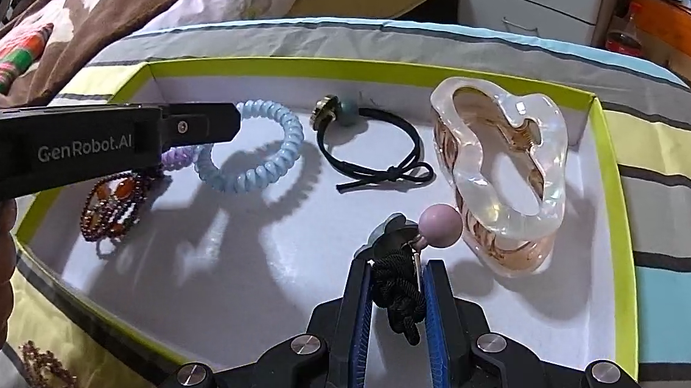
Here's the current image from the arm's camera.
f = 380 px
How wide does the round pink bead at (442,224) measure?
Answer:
15 millimeters.
